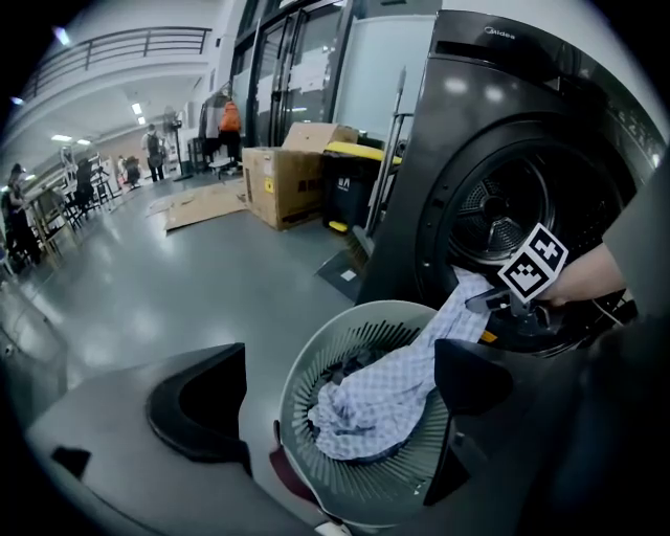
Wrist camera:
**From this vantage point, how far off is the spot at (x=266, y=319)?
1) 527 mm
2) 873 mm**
1) 527 mm

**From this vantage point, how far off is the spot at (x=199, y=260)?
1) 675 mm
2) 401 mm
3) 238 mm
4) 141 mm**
1) 675 mm

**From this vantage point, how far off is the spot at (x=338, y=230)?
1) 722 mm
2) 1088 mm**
2) 1088 mm

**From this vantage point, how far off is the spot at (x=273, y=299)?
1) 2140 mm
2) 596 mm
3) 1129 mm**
2) 596 mm

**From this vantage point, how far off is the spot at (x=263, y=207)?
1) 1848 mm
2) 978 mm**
2) 978 mm

